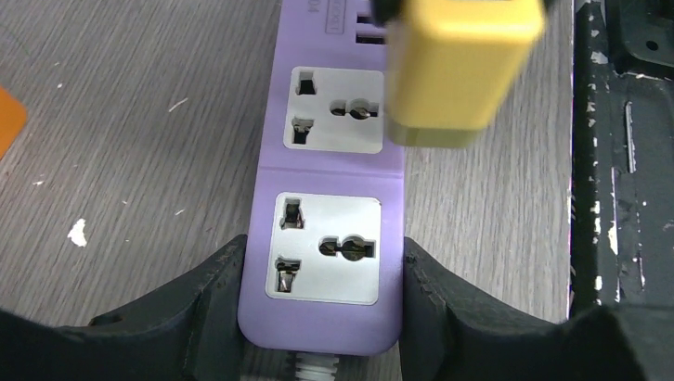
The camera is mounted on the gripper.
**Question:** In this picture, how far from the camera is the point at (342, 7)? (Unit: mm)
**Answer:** 156 millimeters

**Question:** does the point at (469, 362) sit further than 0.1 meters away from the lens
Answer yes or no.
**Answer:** No

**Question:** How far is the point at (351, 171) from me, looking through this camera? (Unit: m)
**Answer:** 0.132 meters

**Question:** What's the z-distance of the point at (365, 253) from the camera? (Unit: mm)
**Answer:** 125 millimeters

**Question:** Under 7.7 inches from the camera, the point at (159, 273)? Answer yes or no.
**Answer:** Yes

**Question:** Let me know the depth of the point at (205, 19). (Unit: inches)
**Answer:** 7.4 inches

